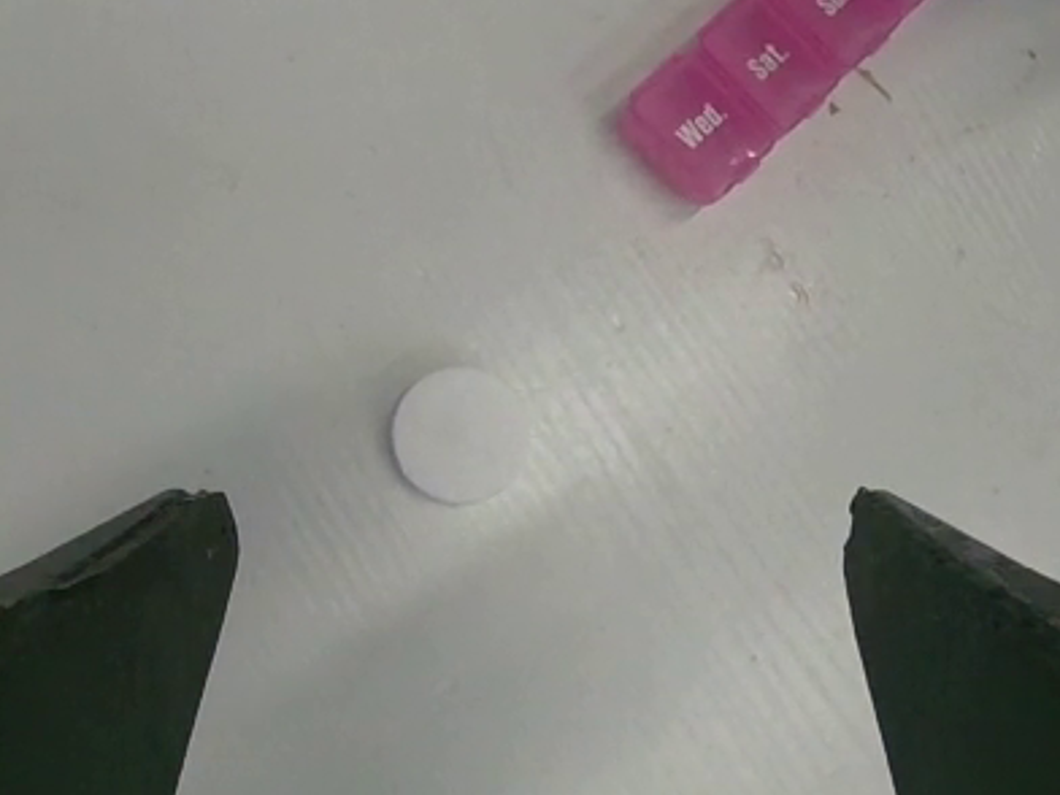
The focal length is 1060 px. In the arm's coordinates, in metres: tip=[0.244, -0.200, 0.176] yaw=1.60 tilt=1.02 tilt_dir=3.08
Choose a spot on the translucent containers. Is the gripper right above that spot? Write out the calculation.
Translucent containers: at (796, 44)
Going straight down, the gripper lands at: (455, 521)
Gap right in the picture ≈ 0.094 m
Gap up in the picture ≈ 0.138 m
Picture right, in the arm's axes = (cos(yaw), sin(yaw)) = (cos(1.60), sin(1.60)) = (-0.029, 1.000)
Picture up, in the arm's axes = (-sin(yaw), cos(yaw)) = (-1.000, -0.029)
Move = gap right × picture right + gap up × picture up = 0.094 × (-0.029, 1.000) + 0.138 × (-1.000, -0.029) = (-0.141, 0.090) m
Goal = tip + move = (0.244, -0.200) + (-0.141, 0.090) = (0.103, -0.110) m
Length of the move = √((-0.141)² + 0.090²) = 0.167 m
Lined up (within 0.02 m)? 0.167 ≥ 0.02, so no
